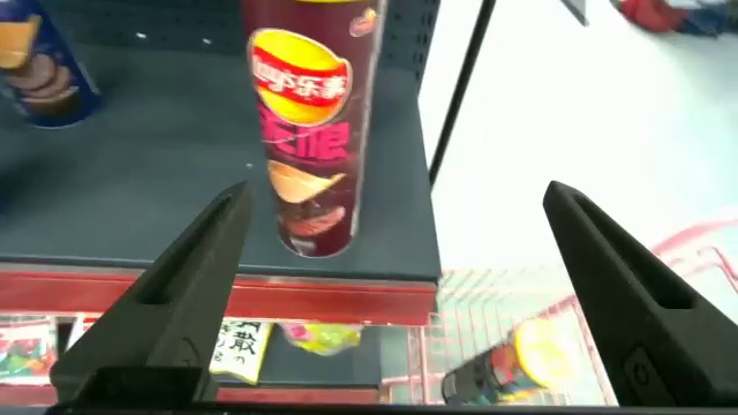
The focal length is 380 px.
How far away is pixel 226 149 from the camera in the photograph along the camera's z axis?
366mm

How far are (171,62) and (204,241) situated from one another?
438mm

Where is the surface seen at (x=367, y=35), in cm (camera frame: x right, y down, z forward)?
(0.0, -7.0, 15.1)

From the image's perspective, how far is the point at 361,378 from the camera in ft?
2.110

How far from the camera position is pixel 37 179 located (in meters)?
0.322

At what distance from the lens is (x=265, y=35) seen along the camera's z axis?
0.490 ft

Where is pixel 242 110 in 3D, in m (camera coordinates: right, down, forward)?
(-0.134, -0.106, 0.405)

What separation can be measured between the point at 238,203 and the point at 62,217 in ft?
0.914

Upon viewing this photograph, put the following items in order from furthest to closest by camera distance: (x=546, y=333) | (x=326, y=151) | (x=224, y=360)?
(x=224, y=360) > (x=546, y=333) > (x=326, y=151)

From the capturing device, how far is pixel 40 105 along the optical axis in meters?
0.333

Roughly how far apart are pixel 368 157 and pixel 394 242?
9.8cm

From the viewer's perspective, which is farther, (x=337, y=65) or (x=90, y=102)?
(x=90, y=102)

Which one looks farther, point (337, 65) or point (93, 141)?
point (93, 141)

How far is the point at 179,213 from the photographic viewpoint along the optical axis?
31.4 cm

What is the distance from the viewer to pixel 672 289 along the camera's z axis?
0.083 meters

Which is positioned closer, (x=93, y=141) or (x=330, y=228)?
(x=330, y=228)

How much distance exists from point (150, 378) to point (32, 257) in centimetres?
30.0

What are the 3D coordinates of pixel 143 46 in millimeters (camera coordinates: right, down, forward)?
(-267, -194, 450)

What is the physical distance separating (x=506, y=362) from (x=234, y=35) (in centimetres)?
48.4

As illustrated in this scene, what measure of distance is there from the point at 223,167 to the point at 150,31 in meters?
0.224

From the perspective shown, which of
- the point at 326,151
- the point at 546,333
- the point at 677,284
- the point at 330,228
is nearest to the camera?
the point at 677,284

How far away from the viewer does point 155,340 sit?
0.224 feet

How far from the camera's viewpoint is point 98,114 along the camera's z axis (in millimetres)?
377
